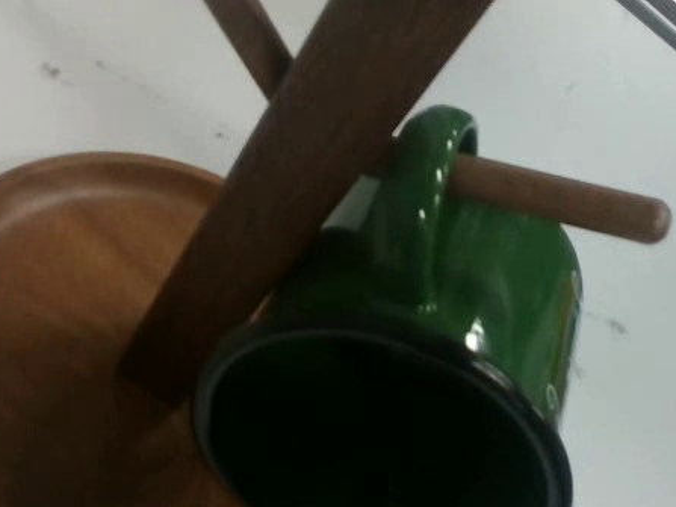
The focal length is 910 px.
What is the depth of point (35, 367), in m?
0.27
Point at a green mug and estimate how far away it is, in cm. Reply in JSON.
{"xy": [381, 413], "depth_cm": 25.7}
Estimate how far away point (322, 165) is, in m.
0.19
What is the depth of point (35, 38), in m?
0.33
